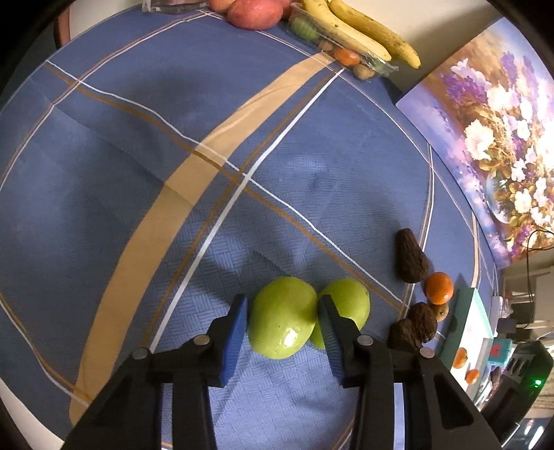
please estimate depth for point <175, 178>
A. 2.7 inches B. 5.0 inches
B
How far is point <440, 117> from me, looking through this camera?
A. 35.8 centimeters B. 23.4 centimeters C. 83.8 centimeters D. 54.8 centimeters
B
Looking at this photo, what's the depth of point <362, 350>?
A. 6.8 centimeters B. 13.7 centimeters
A
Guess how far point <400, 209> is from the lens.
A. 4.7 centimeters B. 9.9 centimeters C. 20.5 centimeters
C
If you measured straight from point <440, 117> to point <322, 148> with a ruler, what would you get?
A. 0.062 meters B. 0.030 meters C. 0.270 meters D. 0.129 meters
C
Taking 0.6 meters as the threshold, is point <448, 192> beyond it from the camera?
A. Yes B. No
B
